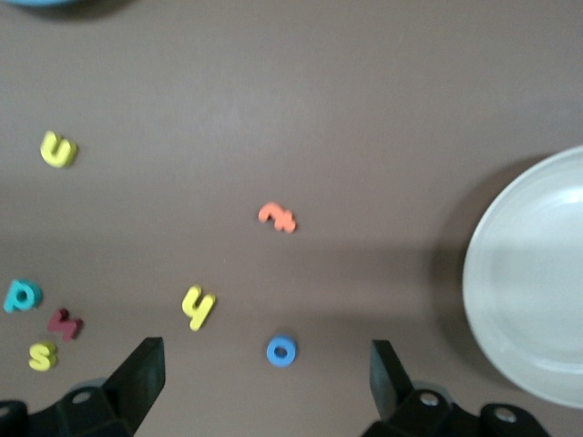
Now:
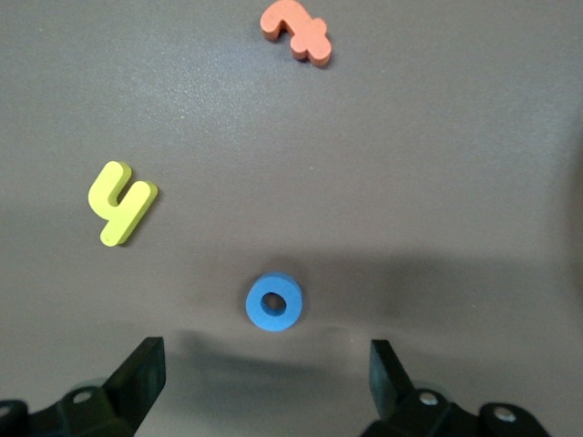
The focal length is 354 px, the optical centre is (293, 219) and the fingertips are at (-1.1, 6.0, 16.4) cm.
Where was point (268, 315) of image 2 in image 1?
[278, 358]
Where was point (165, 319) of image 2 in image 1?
[225, 365]
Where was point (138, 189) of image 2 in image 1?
[207, 300]
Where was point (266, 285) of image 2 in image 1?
[276, 343]
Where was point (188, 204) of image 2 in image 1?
[231, 303]
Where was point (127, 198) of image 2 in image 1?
[202, 304]
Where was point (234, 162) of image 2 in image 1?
[253, 279]
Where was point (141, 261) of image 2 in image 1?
[210, 336]
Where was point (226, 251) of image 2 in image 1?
[253, 326]
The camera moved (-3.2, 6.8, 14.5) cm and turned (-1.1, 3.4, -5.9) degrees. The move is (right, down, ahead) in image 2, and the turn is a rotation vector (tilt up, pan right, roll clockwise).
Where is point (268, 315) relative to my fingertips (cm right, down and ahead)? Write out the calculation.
In image 1: (278, 358)
Lens distortion: small
Corrected for the turn = (278, 358) rotated by (1.1, -3.4, 5.9) degrees = (243, 348)
Disparity in y = 348 - 315 = 33 px
Pixels from centre = 348 - 219 = 129 px
Depth = (focal length × move down - pixels from centre × move ahead) / disparity = (354 × 6.8 - 129 × 14.5) / 33 = (2407.2 - 1870.5) / 33 = 536.7 / 33 = 16.3 cm
Right of the camera = (x - centre x) × depth / focal length = (268 - 293) × 16.3 / 354 = -1.2 cm
Down from the camera = (y - centre y) × depth / focal length = (315 - 219) × 16.3 / 354 = 4.4 cm
From the fingertips = (right, down, depth) - fingertips = (-1.2, 4.4, 16.3) - (-1.1, 6.0, 16.4) = (-0.1, -1.6, -0.1) cm
Between the fingers? maybe
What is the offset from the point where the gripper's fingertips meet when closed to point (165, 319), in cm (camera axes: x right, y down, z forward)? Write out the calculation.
In image 1: (225, 365)
Lens distortion: small
Corrected for the turn = (225, 365) rotated by (1.1, -3.4, 5.9) degrees = (189, 350)
Disparity in y = 350 - 319 = 31 px
Pixels from centre = 350 - 219 = 131 px
Depth = (focal length × move down - pixels from centre × move ahead) / disparity = (354 × 6.8 - 131 × 14.5) / 31 = (2407.2 - 1899.5) / 31 = 507.7 / 31 = 16.4 cm
Right of the camera = (x - centre x) × depth / focal length = (165 - 293) × 16.4 / 354 = -5.9 cm
Down from the camera = (y - centre y) × depth / focal length = (319 - 219) × 16.4 / 354 = 4.6 cm
From the fingertips = (right, down, depth) - fingertips = (-5.9, 4.6, 16.4) - (-1.1, 6.0, 16.4) = (-4.8, -1.4, 0.0) cm
Between the fingers? maybe
